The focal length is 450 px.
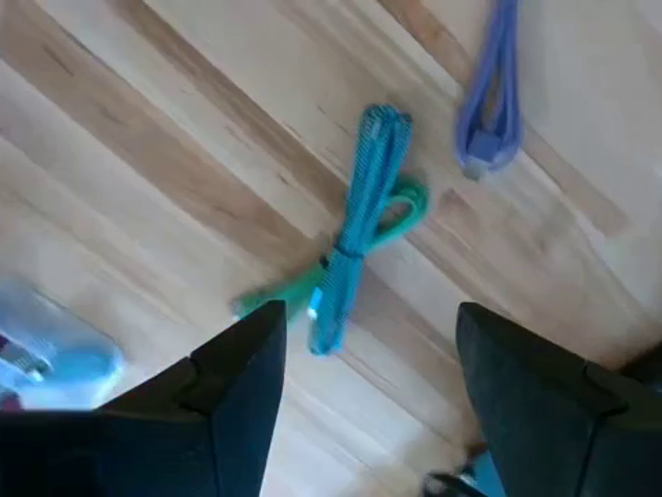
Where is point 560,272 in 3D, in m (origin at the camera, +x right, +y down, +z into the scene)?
(0.150, 0.016, 0.288)

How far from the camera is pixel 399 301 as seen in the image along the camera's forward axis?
309 millimetres

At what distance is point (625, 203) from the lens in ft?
0.881

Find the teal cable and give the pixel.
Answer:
[355,236]

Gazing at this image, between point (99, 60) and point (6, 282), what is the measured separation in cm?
18.8

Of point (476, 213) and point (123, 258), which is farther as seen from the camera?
point (123, 258)

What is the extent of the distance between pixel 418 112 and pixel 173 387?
0.770 feet

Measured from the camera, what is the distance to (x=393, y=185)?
27.4cm

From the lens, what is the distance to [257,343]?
0.080 m

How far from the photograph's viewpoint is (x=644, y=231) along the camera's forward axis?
273 mm

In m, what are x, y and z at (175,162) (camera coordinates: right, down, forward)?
(-0.100, -0.056, 0.291)

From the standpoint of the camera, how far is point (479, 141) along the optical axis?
252 millimetres

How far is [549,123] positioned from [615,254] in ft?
0.317

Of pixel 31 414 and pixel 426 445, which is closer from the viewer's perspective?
pixel 31 414

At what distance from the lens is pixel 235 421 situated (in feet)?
0.222

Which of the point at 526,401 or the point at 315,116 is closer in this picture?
the point at 526,401

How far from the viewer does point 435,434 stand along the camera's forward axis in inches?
13.62

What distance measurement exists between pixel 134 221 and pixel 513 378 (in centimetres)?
28.8
